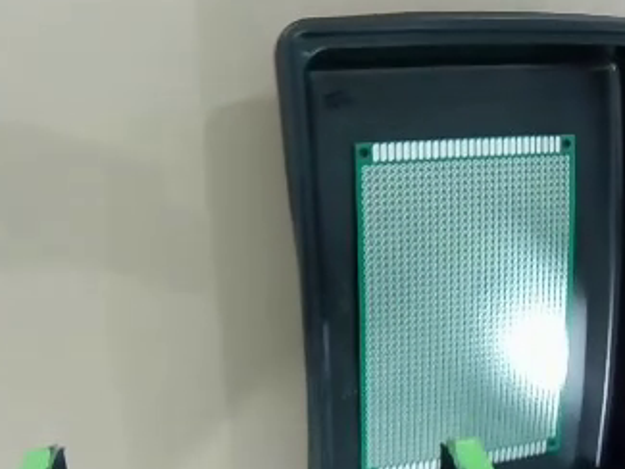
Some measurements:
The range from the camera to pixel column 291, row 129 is 0.182 m.
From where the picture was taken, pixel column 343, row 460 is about 0.234 m away.
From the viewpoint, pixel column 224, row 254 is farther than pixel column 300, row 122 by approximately 0.034 m.
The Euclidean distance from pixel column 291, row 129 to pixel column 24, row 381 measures 0.122 m.
